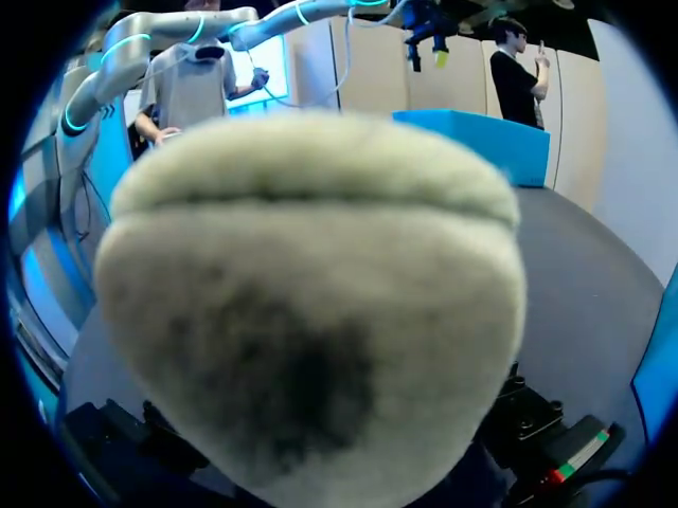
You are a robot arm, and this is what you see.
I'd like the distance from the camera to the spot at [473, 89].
4.8 feet

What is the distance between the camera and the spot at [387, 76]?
4.7 feet

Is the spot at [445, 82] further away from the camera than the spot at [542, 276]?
yes

